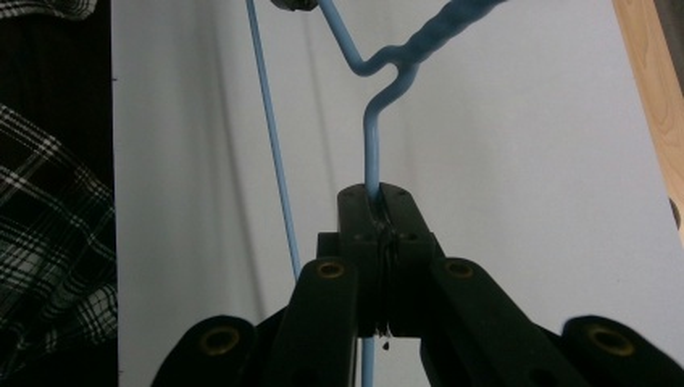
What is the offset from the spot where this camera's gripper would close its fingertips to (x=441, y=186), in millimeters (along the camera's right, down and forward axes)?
(76, -12, 185)

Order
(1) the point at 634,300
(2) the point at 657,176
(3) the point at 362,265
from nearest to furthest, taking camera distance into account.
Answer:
(3) the point at 362,265 → (1) the point at 634,300 → (2) the point at 657,176

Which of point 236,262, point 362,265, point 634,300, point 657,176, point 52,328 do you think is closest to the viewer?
point 362,265

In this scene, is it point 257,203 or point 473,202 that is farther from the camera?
point 473,202

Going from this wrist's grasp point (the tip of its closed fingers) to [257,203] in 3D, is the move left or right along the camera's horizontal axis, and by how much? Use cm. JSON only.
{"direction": "left", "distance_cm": 7.1}

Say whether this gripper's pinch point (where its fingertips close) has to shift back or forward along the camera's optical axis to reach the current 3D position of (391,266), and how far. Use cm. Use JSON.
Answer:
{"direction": "back", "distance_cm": 3.2}

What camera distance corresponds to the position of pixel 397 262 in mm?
79

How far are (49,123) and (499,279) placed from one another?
1.229ft

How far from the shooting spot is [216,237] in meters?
0.251

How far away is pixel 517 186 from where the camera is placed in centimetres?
31.4

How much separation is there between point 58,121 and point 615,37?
537 mm

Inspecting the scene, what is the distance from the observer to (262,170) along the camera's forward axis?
0.875 feet

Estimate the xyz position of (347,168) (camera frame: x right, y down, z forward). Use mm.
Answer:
(5, -20, 282)

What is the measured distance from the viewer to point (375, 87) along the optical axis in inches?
11.84

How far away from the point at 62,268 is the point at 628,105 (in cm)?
54.6

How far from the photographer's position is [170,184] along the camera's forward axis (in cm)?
25.0

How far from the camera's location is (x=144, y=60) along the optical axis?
0.261 m

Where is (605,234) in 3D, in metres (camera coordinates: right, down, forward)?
(0.248, 0.039, 0.326)

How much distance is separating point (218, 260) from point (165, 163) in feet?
0.262

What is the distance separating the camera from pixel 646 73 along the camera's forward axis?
0.404 metres

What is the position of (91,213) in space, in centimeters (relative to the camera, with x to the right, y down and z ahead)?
(-20.4, 1.7, 28.3)

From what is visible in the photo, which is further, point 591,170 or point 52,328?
point 591,170

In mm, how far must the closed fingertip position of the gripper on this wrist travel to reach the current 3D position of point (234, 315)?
174

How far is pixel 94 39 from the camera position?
286 mm

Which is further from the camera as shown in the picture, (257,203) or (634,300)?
(634,300)

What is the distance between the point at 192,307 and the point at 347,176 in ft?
0.481

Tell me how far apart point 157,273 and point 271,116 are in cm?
14.0
